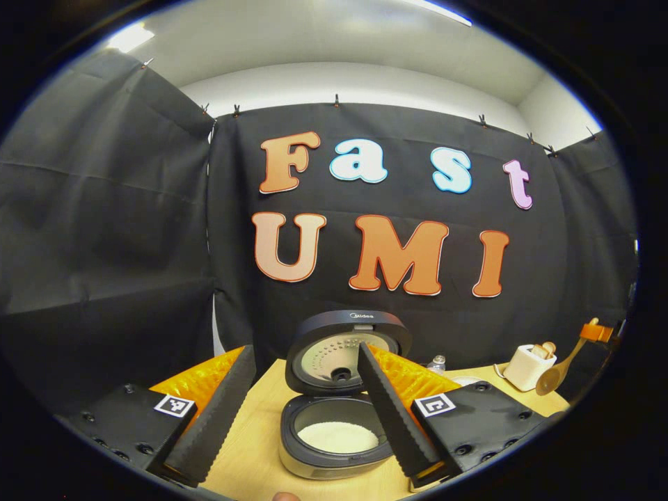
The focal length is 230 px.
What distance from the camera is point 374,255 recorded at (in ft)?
2.538

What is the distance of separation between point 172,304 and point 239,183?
0.612 m

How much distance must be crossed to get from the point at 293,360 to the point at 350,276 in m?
0.499

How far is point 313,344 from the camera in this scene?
31.1 centimetres

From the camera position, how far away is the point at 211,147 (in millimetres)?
794

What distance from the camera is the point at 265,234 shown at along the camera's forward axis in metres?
0.807

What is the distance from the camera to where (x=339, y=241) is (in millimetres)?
785

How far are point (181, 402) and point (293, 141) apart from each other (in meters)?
0.941

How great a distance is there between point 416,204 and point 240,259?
2.420ft

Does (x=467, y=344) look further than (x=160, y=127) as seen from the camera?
Yes

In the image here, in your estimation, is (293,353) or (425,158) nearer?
(293,353)

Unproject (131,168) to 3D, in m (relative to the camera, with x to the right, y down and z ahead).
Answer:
(-0.600, -0.297, 0.419)

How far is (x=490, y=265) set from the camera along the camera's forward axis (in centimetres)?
74.6

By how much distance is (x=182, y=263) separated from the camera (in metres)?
0.703

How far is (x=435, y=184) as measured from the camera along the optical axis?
766mm

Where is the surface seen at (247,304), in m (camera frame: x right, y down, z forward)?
(-0.369, 0.267, 0.882)

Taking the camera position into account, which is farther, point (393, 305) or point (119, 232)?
point (393, 305)
